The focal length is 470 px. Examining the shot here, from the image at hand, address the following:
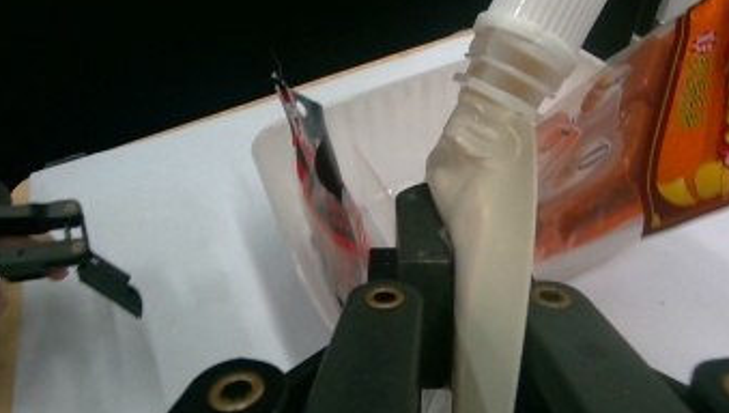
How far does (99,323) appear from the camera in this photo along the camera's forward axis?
32.2 cm

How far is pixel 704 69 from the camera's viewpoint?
19.1 centimetres

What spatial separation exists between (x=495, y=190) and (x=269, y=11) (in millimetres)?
1168

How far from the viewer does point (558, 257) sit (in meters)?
0.22

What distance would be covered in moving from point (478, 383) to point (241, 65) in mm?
1196

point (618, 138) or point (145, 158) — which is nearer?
point (618, 138)

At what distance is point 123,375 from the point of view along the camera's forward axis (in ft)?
0.97

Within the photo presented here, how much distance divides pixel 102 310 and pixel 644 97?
0.35 m

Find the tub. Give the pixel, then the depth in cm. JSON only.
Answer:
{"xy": [373, 140], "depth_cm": 33.0}

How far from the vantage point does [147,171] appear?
1.399ft

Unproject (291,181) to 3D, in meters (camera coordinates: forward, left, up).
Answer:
(0.309, 0.047, 0.016)

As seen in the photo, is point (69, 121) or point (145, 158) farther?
point (69, 121)

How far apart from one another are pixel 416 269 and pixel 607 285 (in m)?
0.26

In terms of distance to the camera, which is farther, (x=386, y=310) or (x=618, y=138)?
(x=618, y=138)

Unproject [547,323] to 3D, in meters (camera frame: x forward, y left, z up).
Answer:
(0.067, -0.027, -0.017)

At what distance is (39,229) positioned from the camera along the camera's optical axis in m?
0.25

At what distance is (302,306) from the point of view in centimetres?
31.0

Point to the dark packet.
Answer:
(312,181)

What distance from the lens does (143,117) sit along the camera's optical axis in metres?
1.11
